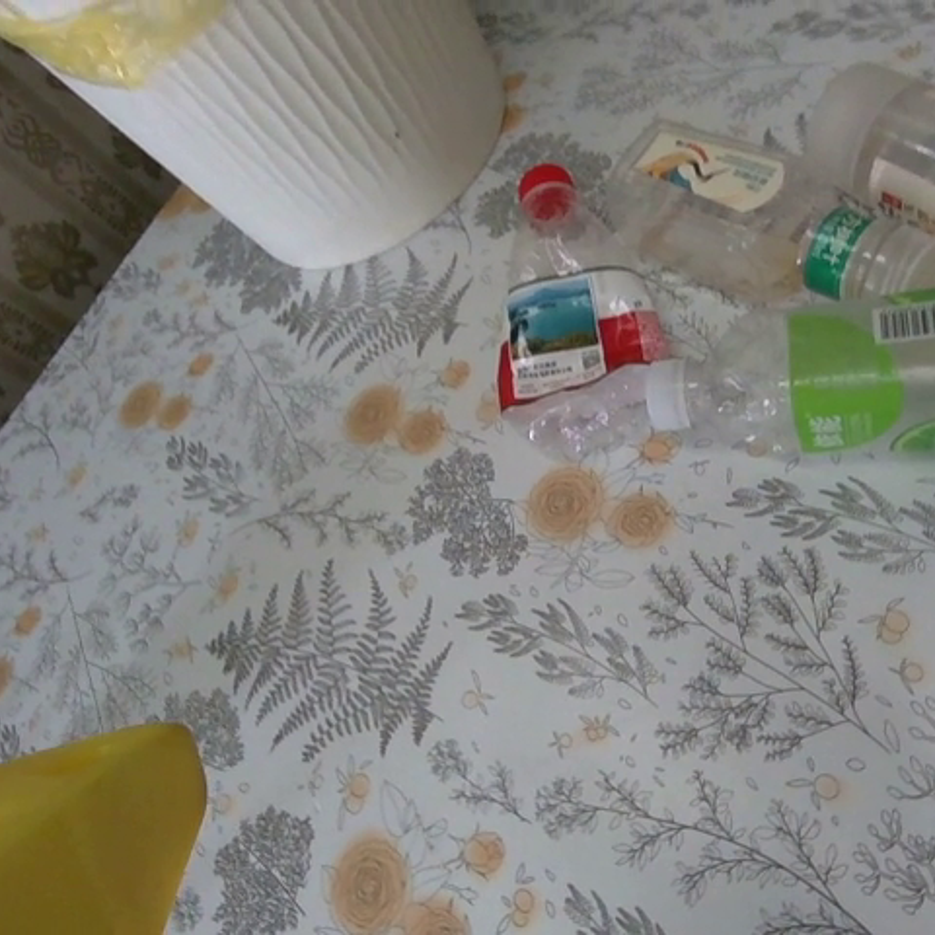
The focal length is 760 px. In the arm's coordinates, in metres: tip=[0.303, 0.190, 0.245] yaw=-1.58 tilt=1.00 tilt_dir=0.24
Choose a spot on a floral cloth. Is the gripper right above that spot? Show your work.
Floral cloth: pixel (657, 686)
Going straight down, the gripper lands at: (803, 847)
Offset right in the picture ≈ -0.051 m
Offset up in the picture ≈ 0.065 m
Picture right, in the arm's axes = (cos(yaw), sin(yaw)) = (cos(-1.58), sin(-1.58)) = (-0.009, -1.000)
Picture up, in the arm's axes = (-sin(yaw), cos(yaw)) = (1.000, -0.009)
Move = offset right × picture right + offset up × picture up = -0.051 × (-0.009, -1.000) + 0.065 × (1.000, -0.009) = (0.065, 0.050) m
Target = tip + move = (0.303, 0.190) + (0.065, 0.050) = (0.368, 0.240) m
Distance to move = √(0.065² + 0.050²) = 0.082 m
Lined up (within 0.02 m)? 0.082 ≥ 0.02, so no
